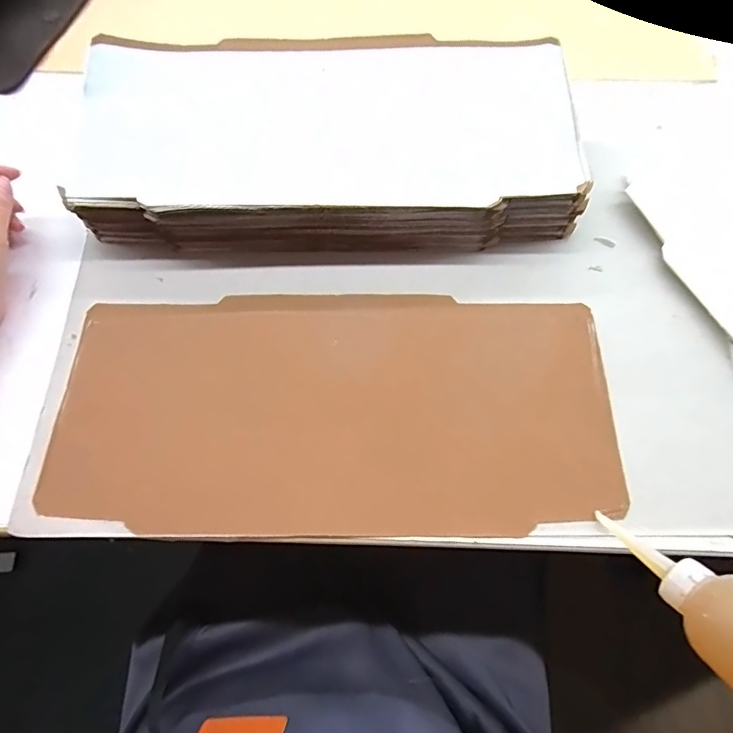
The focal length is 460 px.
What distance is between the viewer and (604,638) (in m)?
0.68

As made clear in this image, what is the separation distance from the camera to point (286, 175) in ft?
1.44

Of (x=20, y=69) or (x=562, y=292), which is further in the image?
(x=20, y=69)

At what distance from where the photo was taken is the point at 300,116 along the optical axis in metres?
0.42

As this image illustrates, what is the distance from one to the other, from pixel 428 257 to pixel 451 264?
2.1 cm

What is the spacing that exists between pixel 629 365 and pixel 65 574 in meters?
1.16

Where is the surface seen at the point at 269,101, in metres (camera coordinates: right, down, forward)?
(-0.088, -0.242, 0.418)

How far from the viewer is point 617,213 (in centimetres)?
41.3

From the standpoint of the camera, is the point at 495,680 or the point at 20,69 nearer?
the point at 495,680

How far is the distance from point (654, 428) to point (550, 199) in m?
0.20

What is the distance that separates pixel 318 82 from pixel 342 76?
2.2 cm

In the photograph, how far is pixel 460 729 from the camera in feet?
1.26

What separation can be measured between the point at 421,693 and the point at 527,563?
481 mm

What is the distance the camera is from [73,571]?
3.293 ft

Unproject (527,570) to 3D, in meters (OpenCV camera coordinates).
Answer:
(0.276, 0.350, 0.788)

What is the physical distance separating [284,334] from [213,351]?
6.1 centimetres

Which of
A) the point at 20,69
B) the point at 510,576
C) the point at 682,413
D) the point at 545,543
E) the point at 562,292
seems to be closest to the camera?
the point at 545,543

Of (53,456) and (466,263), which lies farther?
(466,263)

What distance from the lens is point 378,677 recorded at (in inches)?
14.73

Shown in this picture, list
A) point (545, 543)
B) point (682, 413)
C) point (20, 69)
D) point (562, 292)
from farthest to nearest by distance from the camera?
point (20, 69), point (562, 292), point (682, 413), point (545, 543)

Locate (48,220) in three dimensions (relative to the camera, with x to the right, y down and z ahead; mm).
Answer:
(-293, -134, 422)

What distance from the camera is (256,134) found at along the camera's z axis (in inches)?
16.70

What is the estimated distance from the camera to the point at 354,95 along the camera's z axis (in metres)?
0.42
